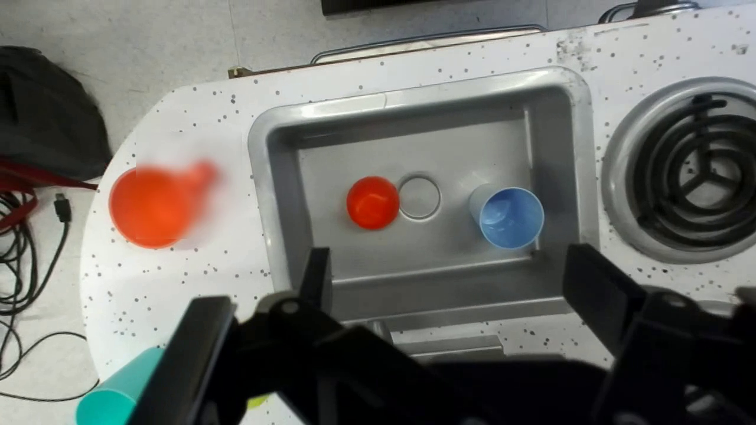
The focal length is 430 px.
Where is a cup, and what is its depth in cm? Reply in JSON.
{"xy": [512, 219], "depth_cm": 31.9}
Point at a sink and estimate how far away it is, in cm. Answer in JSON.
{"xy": [414, 250], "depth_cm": 38.8}
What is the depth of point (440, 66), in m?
0.30
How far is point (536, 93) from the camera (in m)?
0.31
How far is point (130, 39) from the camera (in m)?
0.84
